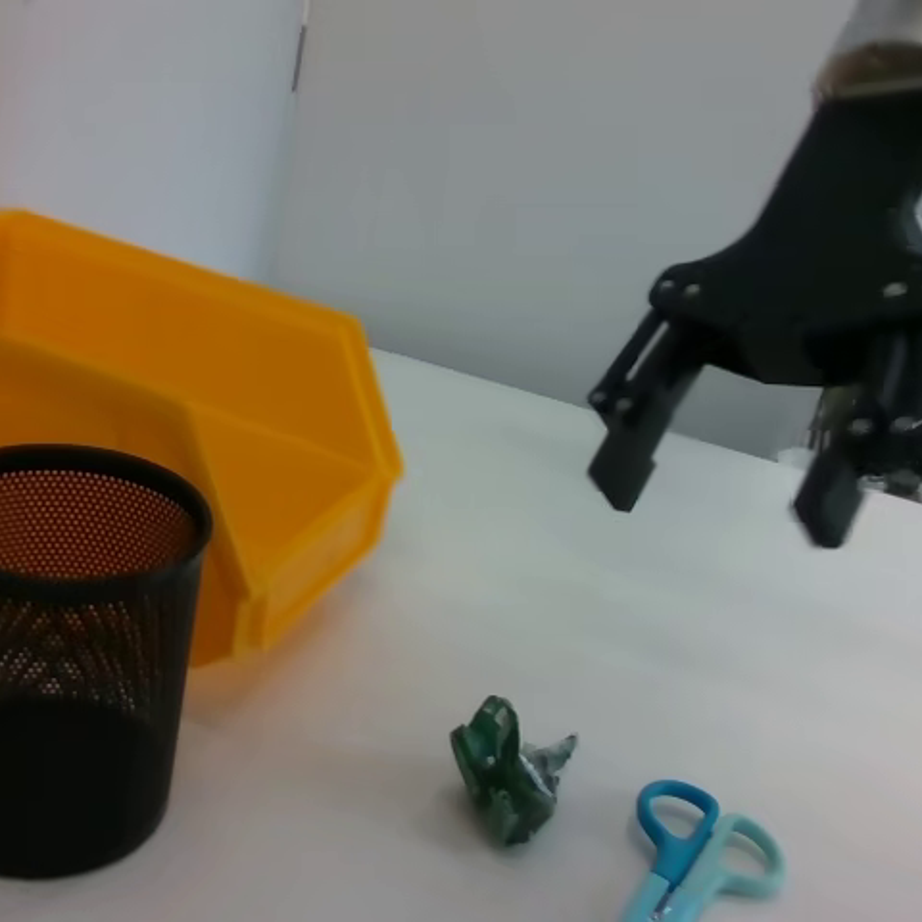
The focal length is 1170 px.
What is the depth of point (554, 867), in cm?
38.9
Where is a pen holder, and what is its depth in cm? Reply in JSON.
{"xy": [56, 654], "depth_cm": 31.3}
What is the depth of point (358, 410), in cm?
49.9
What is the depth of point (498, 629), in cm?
52.0
